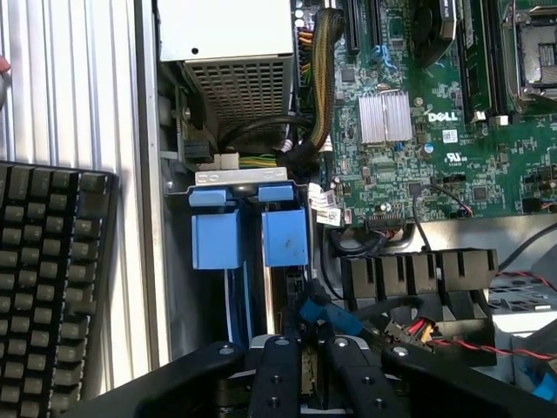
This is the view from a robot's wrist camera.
Input: From where this photo was taken, how far away is the spot at 542,35, in mm? Answer in a sentence.
Output: From the lens, the spot at 542,35 is about 309 millimetres away.
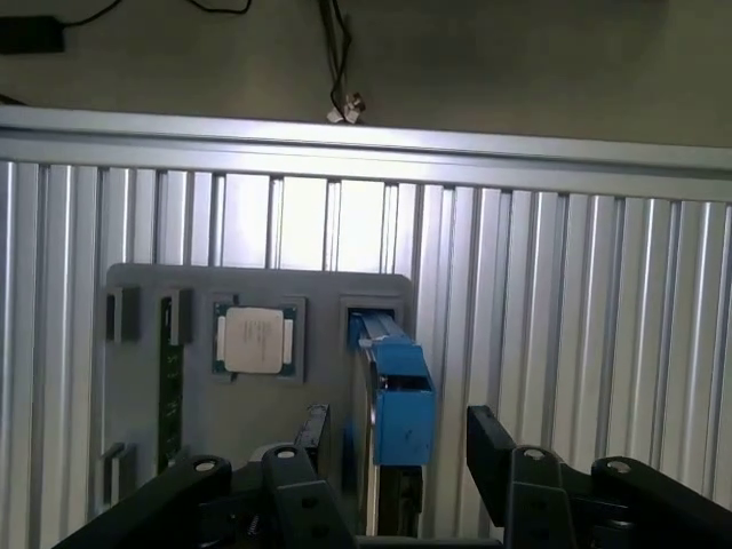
Input: From where this photo was taken, how far away is the spot at 213,221, in mm? Answer in a sentence.
Output: From the lens, the spot at 213,221 is about 308 millimetres away.
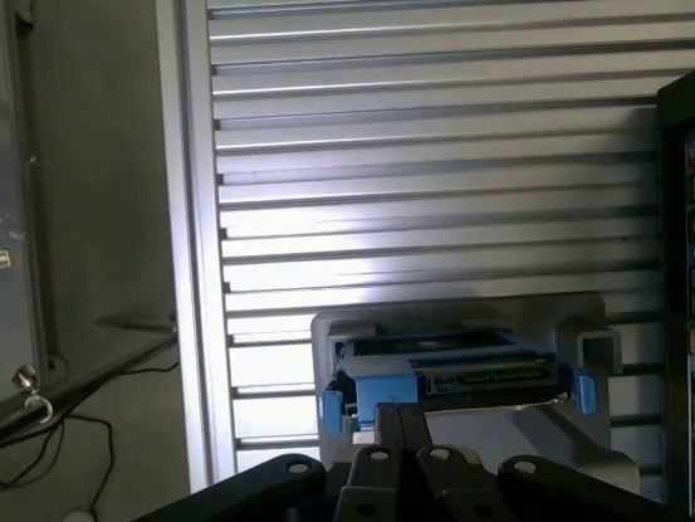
Input: From where this photo was taken, how far away is the spot at 267,3, in mm? Answer in a sentence.
Output: From the lens, the spot at 267,3 is about 364 millimetres away.
